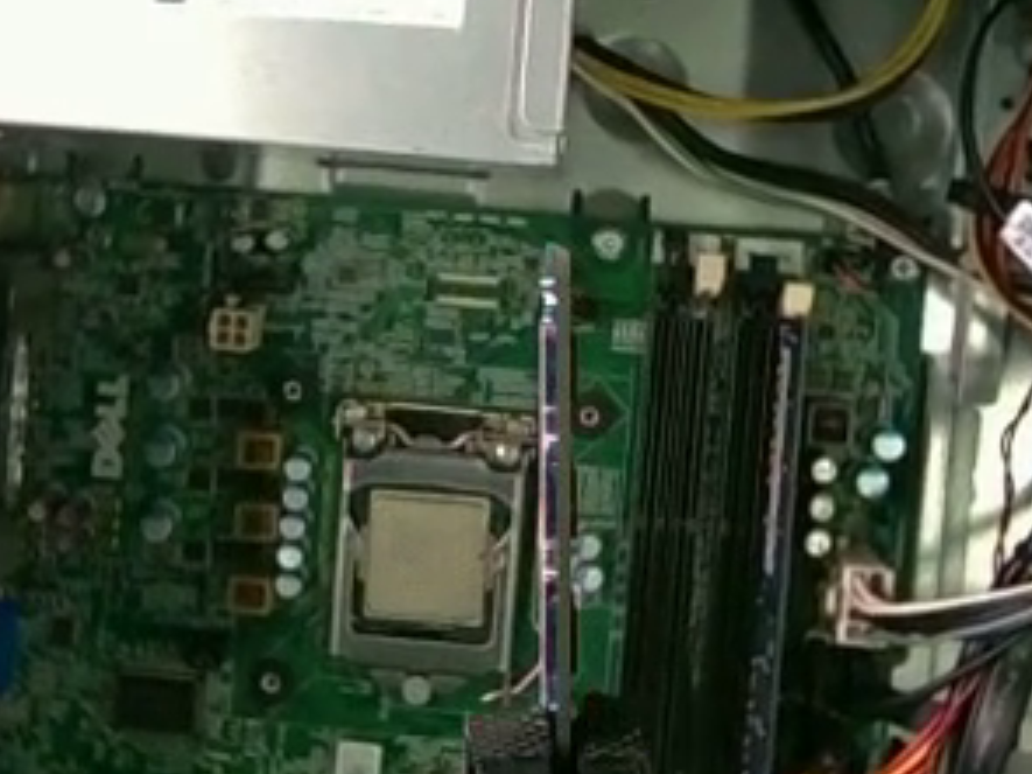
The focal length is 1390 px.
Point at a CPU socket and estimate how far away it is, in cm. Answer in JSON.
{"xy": [432, 492], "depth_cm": 34.4}
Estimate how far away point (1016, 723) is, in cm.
28.3
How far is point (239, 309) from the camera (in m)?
0.350
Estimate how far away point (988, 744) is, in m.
0.283
